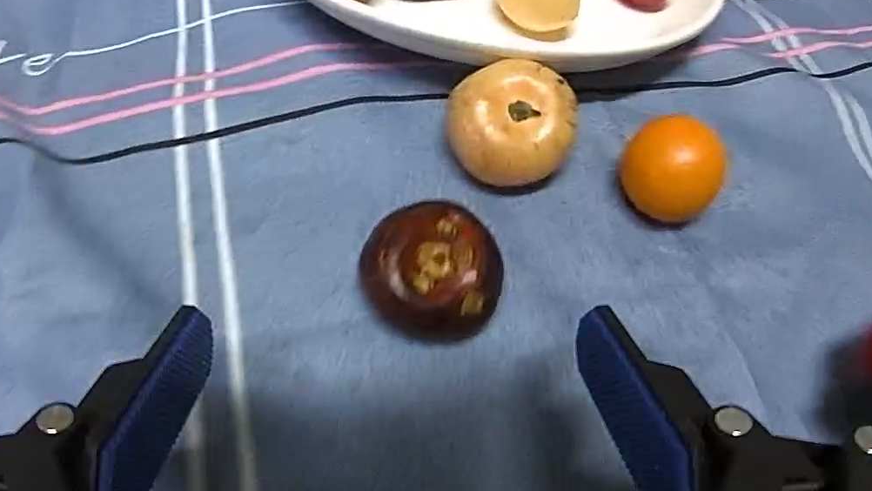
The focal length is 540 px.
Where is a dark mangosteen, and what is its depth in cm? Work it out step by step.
Location: (430, 267)
Edge pixels: (359, 276), (502, 266)
Span in pixels = sqrt((502 - 359)**2 + (276 - 266)**2) = 143 px
Real span ~ 4.0 cm
Depth = focal length * real span / span in pixels = 540 * 4.0 / 143 = 15.1 cm
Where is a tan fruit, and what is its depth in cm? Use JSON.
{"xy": [513, 121], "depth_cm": 17.2}
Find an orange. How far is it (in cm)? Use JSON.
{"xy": [673, 168], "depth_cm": 15.9}
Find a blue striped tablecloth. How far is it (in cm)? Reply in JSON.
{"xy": [1, 180], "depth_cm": 17.0}
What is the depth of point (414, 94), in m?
0.211
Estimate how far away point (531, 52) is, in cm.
18.0
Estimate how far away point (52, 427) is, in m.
0.065
